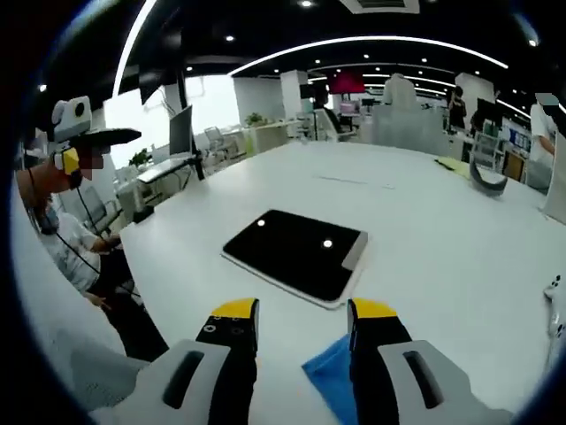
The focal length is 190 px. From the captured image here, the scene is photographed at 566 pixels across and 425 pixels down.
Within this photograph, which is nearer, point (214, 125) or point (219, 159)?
point (219, 159)

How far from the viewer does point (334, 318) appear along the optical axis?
0.660 ft

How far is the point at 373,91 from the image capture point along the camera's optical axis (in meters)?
5.194

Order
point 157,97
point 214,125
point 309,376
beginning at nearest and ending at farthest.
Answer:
point 309,376 < point 157,97 < point 214,125

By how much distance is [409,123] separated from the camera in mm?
862

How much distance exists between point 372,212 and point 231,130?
521.3cm

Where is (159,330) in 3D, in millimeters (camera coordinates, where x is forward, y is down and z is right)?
(185, 170, -203)

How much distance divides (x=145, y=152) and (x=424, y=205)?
3.131 meters

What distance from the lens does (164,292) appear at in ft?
0.813

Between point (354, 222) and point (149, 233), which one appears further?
point (149, 233)

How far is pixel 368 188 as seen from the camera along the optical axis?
48.9 centimetres

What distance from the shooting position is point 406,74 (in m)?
4.099

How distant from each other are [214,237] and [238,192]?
226 mm

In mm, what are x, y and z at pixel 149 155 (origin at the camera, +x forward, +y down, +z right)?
(1980, -897, -2100)

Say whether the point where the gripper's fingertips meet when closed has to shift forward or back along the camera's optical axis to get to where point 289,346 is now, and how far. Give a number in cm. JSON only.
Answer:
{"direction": "forward", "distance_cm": 4.9}

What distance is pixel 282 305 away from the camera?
226 millimetres

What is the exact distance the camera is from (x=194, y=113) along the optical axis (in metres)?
3.945

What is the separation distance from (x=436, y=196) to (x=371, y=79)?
7264 mm

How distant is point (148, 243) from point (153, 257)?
0.081 metres

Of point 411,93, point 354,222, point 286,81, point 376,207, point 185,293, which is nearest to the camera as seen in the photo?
point 185,293

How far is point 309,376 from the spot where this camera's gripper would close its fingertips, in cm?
10.8

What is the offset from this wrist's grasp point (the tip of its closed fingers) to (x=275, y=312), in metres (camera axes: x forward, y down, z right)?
(0.090, 0.068, -0.037)

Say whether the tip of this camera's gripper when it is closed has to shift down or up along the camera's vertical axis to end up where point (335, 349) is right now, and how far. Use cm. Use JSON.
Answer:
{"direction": "down", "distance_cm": 8.4}

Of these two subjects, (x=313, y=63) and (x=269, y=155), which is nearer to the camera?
(x=269, y=155)

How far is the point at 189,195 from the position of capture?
24.32 inches

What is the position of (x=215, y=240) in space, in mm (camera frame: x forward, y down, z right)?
(363, 48, -167)

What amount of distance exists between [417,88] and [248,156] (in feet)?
21.131
